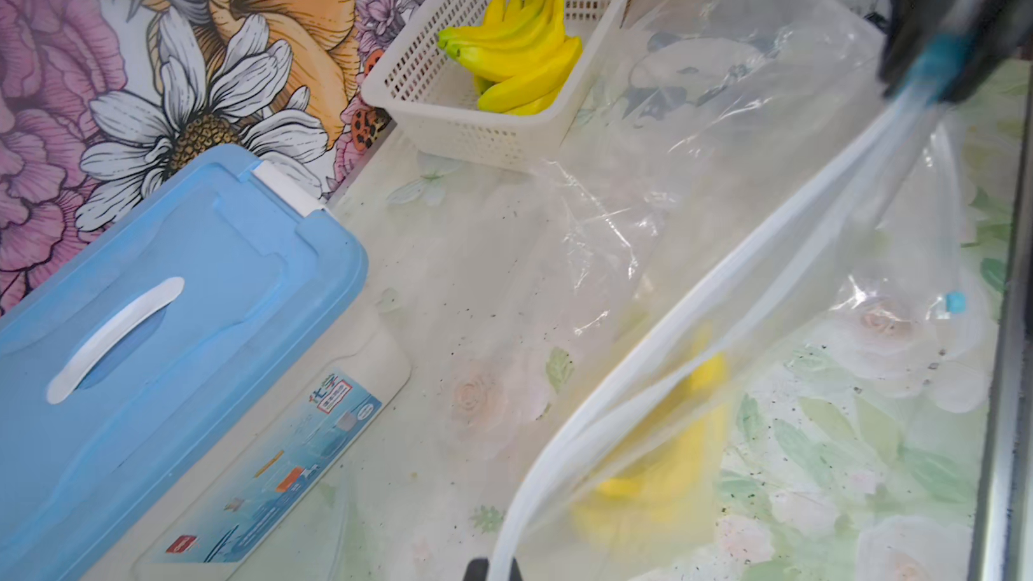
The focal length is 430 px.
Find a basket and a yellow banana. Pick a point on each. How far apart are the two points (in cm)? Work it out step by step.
Basket: at (416, 82), depth ~ 58.7 cm
Yellow banana: at (493, 63), depth ~ 52.3 cm
Difference in the image plane ~ 10.6 cm
Depth difference = 58.7 - 52.3 = 6.4 cm
Distance = sqrt(difference in the image plane**2 + depth difference**2) = sqrt(10.6**2 + 6.4**2) = 12.4 cm
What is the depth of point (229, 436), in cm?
29.6
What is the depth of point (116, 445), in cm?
27.0
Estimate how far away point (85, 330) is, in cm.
32.7
